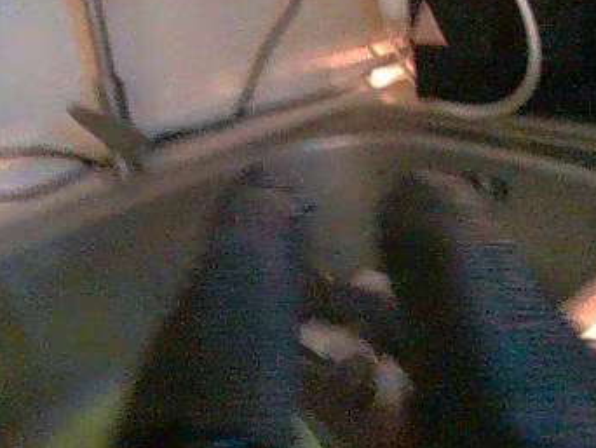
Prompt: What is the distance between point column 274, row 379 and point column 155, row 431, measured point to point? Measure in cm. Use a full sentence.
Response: Between point column 274, row 379 and point column 155, row 431, the distance is 1.2 cm.

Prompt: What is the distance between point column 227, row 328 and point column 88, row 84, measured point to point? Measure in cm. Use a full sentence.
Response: Between point column 227, row 328 and point column 88, row 84, the distance is 59.7 cm.

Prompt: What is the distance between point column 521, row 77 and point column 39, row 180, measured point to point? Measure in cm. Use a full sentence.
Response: Between point column 521, row 77 and point column 39, row 180, the distance is 43.5 cm.

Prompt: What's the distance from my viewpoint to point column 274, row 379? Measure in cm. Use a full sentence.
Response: In this image, the depth of point column 274, row 379 is roughly 6.6 cm.

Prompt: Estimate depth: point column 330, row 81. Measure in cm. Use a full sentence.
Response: Seen from the camera, point column 330, row 81 lies at a depth of 80.0 cm.

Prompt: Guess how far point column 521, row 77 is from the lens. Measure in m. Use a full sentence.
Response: From the lens, point column 521, row 77 is about 0.621 m away.

